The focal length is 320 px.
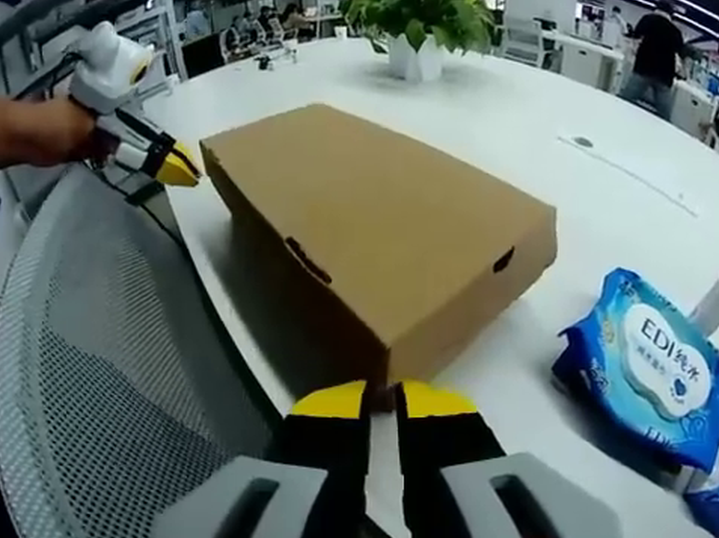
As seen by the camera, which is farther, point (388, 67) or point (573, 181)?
point (388, 67)

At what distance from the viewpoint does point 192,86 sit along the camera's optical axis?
1078mm

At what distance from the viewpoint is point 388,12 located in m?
0.536

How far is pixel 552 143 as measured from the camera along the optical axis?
1.412ft

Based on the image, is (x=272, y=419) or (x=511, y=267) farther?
(x=272, y=419)

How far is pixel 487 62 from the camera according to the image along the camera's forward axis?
0.861 meters

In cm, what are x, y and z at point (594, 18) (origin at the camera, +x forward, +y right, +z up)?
(283.8, 381.1, 404.2)

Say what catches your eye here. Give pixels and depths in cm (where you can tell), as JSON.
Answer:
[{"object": "blue wipes pack", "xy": [650, 362]}, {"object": "potted plant", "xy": [422, 20], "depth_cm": 53.0}]

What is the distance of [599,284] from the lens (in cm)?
24.3

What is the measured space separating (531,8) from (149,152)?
19.180 ft

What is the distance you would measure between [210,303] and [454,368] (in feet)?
0.750

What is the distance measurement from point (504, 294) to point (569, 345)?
7.4 centimetres

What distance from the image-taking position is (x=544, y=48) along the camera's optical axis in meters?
2.242

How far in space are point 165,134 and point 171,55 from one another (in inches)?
83.87

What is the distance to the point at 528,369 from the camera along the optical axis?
205 mm

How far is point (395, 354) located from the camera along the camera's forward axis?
133mm

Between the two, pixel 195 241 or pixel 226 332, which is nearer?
pixel 226 332

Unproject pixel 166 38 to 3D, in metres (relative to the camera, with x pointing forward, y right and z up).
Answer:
(1.474, -1.408, 1.564)
